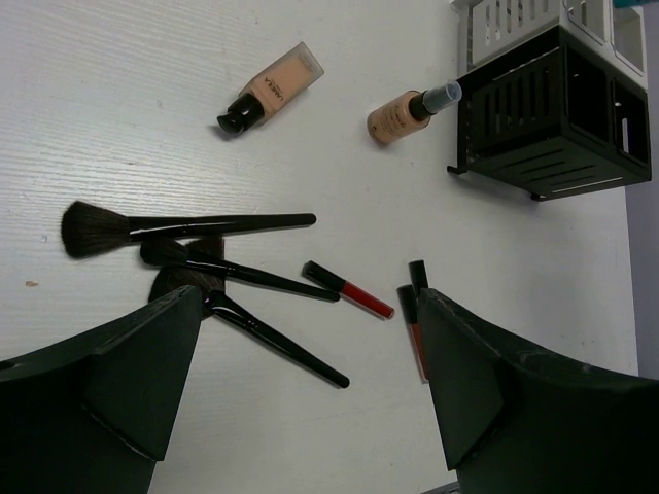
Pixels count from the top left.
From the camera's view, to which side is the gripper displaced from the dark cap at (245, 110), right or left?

right

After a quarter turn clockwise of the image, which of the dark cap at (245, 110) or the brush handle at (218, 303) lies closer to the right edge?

the dark cap

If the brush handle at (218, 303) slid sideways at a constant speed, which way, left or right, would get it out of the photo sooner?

left

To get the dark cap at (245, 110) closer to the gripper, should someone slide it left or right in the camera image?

right

